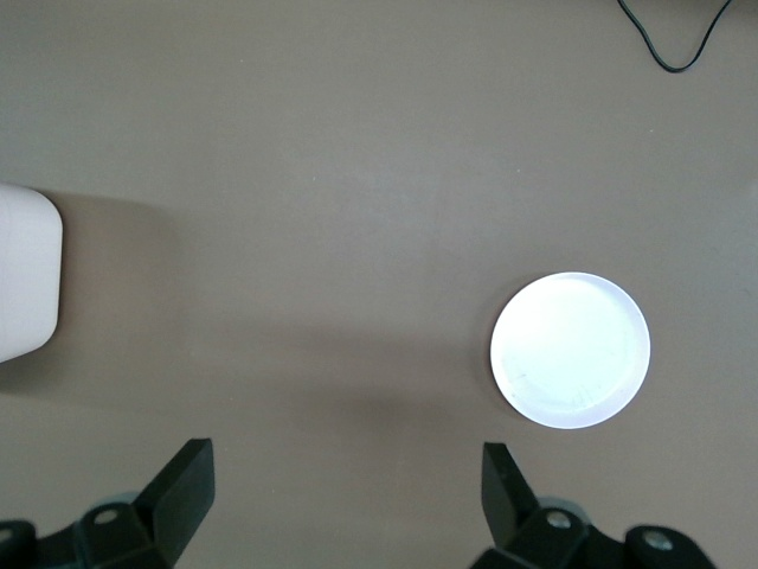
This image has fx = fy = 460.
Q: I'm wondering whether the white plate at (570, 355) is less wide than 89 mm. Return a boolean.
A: False
